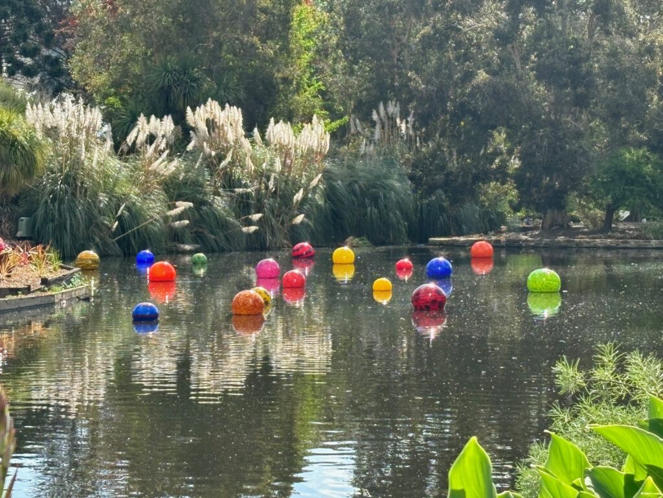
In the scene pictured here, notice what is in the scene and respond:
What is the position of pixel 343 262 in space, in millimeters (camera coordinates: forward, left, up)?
(24016, -269, -299)

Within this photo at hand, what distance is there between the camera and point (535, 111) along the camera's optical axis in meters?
33.5

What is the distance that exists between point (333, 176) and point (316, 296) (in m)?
13.5

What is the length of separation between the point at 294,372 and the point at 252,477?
147 inches

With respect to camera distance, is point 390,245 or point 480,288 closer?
point 480,288

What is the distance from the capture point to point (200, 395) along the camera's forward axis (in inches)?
370

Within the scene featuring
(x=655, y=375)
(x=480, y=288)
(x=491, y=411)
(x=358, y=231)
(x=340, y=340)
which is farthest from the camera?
(x=358, y=231)

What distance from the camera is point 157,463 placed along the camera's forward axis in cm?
711

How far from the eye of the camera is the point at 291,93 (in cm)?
3728

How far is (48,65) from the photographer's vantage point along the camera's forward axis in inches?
1775

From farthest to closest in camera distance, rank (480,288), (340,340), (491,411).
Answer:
(480,288), (340,340), (491,411)

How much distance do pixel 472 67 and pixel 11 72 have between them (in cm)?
1963

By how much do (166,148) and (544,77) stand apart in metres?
12.5

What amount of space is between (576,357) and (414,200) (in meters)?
22.7

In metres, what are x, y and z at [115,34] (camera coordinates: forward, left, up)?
(38.69, 7.83, 7.78)

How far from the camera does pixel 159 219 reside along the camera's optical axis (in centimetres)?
2572

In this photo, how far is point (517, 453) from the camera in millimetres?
7293

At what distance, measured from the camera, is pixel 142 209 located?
25.5 metres

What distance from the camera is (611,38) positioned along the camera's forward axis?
111 ft

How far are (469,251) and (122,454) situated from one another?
2197cm

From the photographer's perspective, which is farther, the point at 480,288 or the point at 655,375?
the point at 480,288

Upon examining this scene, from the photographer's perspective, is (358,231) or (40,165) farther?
(358,231)

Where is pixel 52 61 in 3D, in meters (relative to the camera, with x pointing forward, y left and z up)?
(45.00, 11.75, 7.87)
